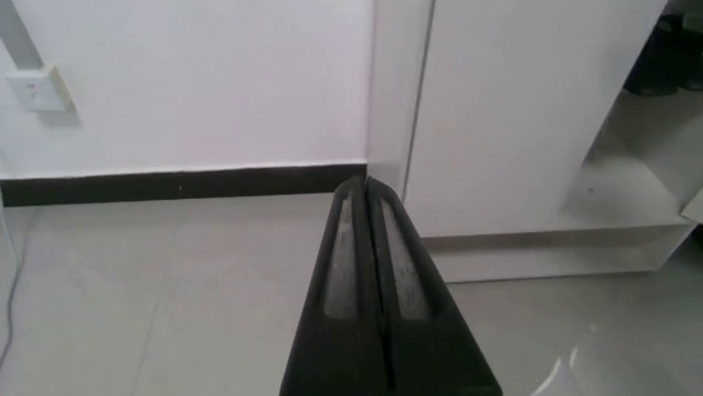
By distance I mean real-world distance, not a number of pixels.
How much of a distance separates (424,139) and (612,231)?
400 millimetres

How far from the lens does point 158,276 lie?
2.046 feet

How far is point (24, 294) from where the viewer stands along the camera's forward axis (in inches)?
23.32

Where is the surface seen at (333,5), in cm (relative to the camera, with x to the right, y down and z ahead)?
(-2.5, -25.7, 56.4)

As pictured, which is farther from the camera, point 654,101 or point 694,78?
point 654,101

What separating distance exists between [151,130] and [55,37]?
0.171 meters

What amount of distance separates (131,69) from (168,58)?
0.058m

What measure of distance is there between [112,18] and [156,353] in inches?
17.73

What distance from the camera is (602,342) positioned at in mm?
594

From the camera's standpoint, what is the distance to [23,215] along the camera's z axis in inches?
27.07

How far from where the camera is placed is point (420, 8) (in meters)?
0.355

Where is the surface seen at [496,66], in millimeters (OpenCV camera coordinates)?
(135, -123, 399)

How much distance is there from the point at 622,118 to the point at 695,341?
34.9 cm

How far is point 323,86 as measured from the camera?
25.07 inches

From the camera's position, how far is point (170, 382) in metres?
0.519

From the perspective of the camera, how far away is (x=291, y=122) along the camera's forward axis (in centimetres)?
66.8

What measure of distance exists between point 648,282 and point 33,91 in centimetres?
96.4

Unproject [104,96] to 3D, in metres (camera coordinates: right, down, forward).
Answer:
(-0.368, -0.151, 0.602)

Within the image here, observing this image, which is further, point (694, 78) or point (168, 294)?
point (168, 294)

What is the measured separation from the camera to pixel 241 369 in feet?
1.755

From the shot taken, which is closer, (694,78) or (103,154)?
(694,78)
